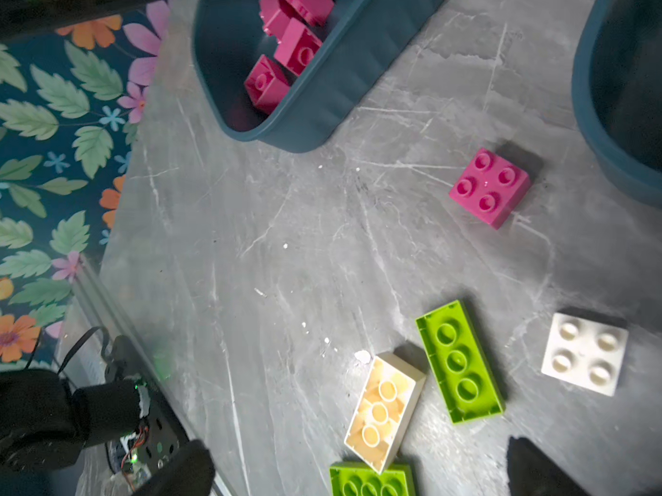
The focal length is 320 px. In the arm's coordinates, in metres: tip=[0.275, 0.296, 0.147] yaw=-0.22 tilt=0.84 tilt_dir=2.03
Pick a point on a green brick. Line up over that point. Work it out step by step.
Green brick: at (463, 375)
Going straight down, the gripper lands at: (466, 386)
Offset right in the image ~ -0.002 m
Offset up in the image ~ 0.006 m
Image right, in the arm's axes = (cos(yaw), sin(yaw)) = (cos(-0.22), sin(-0.22)) = (0.976, -0.218)
Image up, in the arm's axes = (-sin(yaw), cos(yaw)) = (0.218, 0.976)
Move = offset right * image right + offset up * image up = -0.002 * (0.976, -0.218) + 0.006 * (0.218, 0.976) = (-0.001, 0.006) m
Target = tip + move = (0.275, 0.296) + (-0.001, 0.006) = (0.274, 0.302) m
Length of the move = sqrt((-0.001)**2 + 0.006**2) = 0.006 m
Lined up already (within 0.02 m)? 0.006 < 0.02, so yes
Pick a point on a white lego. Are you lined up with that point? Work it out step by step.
White lego: at (585, 349)
Going straight down, the gripper lands at: (466, 386)
Offset right in the image ~ 0.060 m
Offset up in the image ~ 0.023 m
Image right, in the arm's axes = (cos(yaw), sin(yaw)) = (cos(-0.22), sin(-0.22)) = (0.976, -0.218)
Image up, in the arm's axes = (-sin(yaw), cos(yaw)) = (0.218, 0.976)
Move = offset right * image right + offset up * image up = 0.060 * (0.976, -0.218) + 0.023 * (0.218, 0.976) = (0.064, 0.009) m
Target = tip + move = (0.275, 0.296) + (0.064, 0.009) = (0.339, 0.305) m
Length of the move = sqrt(0.064**2 + 0.009**2) = 0.065 m
Lined up (within 0.02 m)? 0.065 >= 0.02, so no
